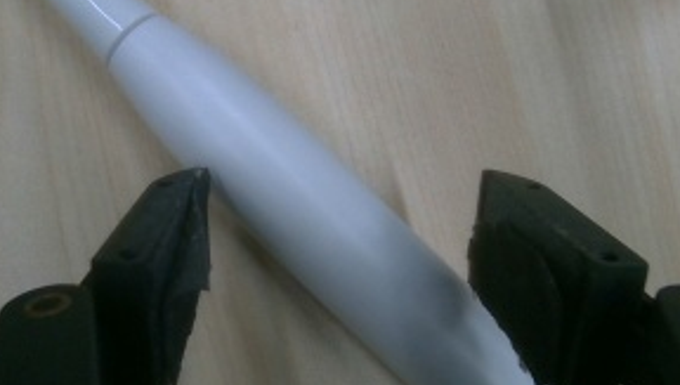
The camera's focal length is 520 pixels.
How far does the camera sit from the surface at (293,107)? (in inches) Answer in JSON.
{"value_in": 4.9}
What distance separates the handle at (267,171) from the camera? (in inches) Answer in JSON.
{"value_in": 4.1}
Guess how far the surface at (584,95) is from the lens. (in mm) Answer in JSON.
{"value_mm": 145}
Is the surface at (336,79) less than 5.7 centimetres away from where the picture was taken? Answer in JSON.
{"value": false}
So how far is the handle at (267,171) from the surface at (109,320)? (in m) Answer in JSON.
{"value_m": 0.049}
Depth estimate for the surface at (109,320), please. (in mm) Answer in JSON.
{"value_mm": 63}
